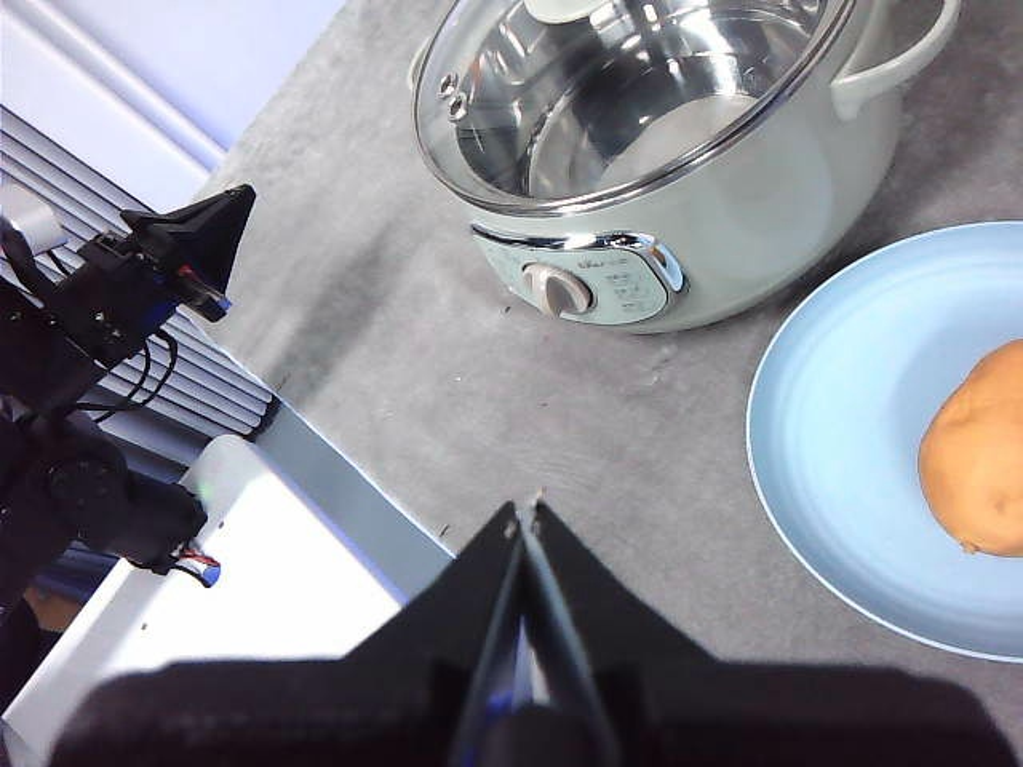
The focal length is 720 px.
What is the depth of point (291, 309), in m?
0.622
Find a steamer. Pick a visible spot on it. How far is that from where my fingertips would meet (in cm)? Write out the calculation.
Where the fingertips would meet: at (523, 520), depth ~ 13.4 cm
Steamer: at (702, 238), depth ~ 33.5 cm
Forward = object depth - fingertip depth = 33.5 - 13.4 = 20.1 cm
Right of the fingertips ~ 8.3 cm
Down from the fingertips ~ -9.2 cm
Total distance = sqrt(forward**2 + right**2 + down**2) = sqrt(20.1**2 + 8.3**2 + (-9.2)**2) = 23.6 cm
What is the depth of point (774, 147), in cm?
30.9
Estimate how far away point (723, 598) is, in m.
0.354
